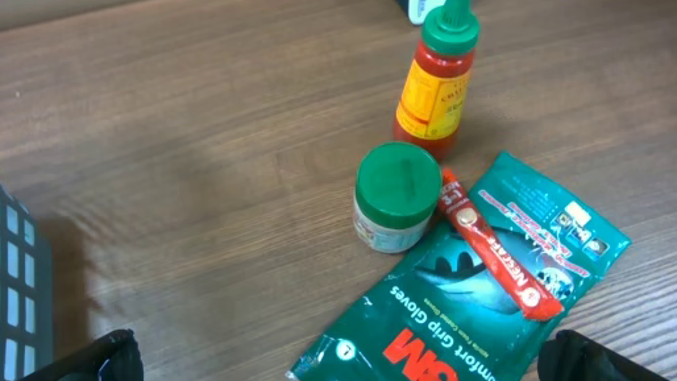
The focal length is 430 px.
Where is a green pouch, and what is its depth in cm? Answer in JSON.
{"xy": [412, 369], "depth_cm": 32.6}
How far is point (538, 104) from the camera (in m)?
0.465
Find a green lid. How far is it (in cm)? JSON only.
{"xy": [397, 185], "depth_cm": 32.5}
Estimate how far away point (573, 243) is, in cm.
37.8
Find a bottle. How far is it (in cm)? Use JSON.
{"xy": [427, 121], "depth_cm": 36.8}
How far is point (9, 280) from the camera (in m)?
0.295
